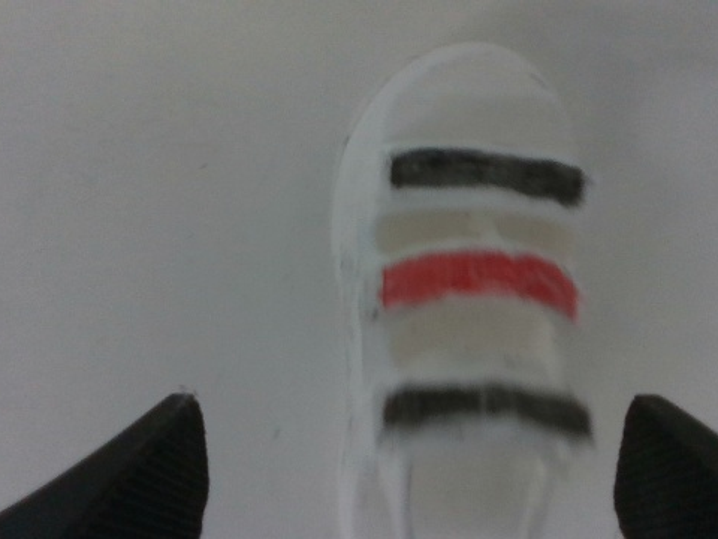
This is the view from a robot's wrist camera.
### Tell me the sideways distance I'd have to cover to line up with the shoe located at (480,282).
right: 1.6 cm

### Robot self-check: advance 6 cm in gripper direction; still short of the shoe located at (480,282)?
no

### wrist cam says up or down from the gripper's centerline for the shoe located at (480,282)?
up

